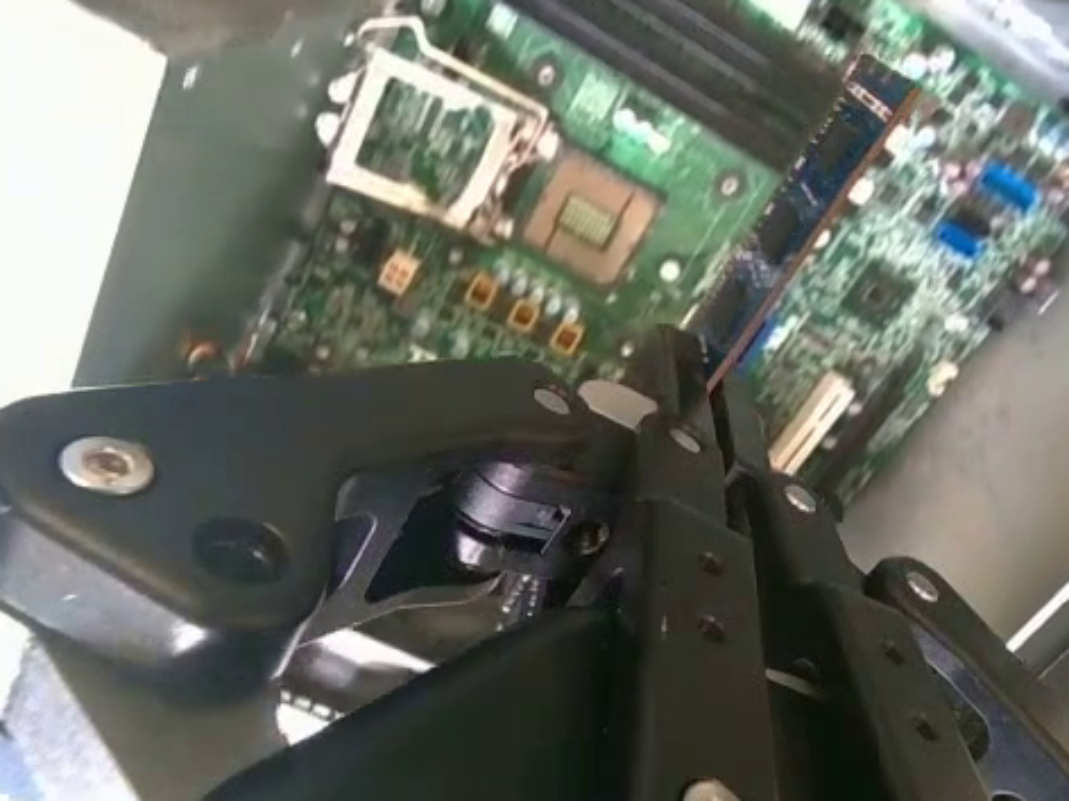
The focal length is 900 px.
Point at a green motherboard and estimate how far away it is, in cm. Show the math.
Pixel: (528, 204)
Edge pixels: (355, 72), (1004, 308)
Span in the image = √((1004 − 355)² + (308 − 72)²) = 691 px
True span ≈ 24.7 cm
Depth = focal length × true span ÷ span in the image = 900 × 24.7 ÷ 691 = 32.2 cm
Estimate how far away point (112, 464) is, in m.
0.072
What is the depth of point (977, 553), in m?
0.303
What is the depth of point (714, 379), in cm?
14.8
